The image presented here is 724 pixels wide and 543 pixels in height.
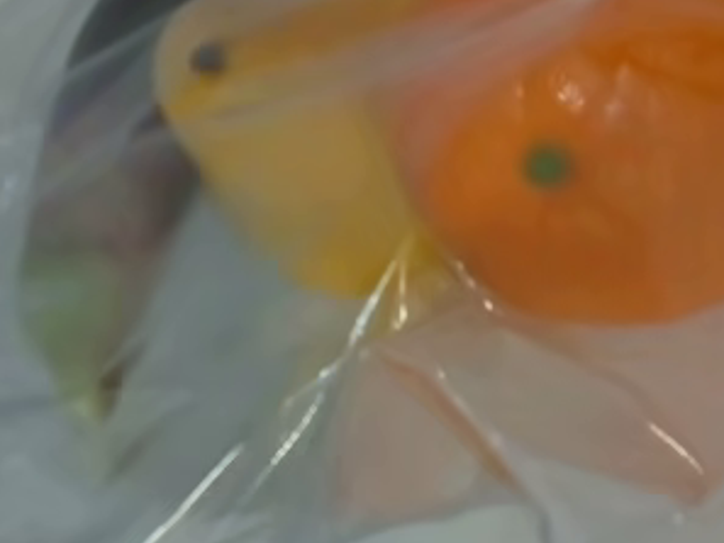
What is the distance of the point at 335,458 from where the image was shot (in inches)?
13.40

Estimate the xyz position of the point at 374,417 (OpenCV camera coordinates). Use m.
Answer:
(0.003, 0.033, 0.335)

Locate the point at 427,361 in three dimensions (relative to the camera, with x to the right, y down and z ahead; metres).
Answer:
(0.014, 0.020, 0.324)

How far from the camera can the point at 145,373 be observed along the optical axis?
38.6 centimetres

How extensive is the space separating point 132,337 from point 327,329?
7.2cm

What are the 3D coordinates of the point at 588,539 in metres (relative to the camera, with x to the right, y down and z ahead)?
(0.045, 0.053, 0.299)

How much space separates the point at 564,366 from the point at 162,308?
12.5 centimetres

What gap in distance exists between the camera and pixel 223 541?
358 millimetres

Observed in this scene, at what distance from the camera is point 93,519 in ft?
1.26

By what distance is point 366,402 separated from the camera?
33.6 centimetres

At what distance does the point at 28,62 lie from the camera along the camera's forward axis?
46.2 centimetres

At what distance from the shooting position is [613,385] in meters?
0.30

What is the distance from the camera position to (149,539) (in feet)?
1.22

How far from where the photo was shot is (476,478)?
12.48 inches

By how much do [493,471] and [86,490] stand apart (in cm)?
12.7
